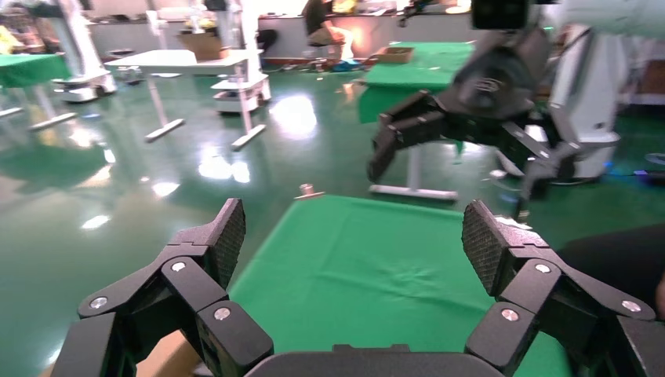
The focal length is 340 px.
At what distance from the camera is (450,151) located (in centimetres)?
273.8
